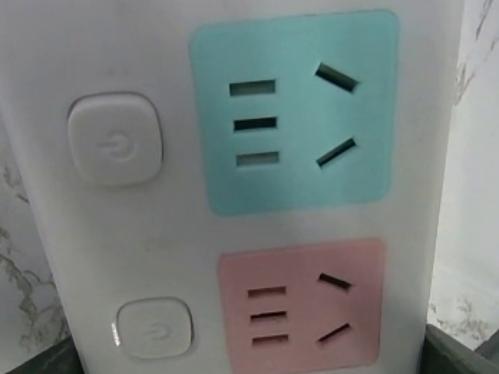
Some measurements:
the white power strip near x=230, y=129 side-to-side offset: Left by 0.4 cm
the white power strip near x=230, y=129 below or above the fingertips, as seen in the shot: Above
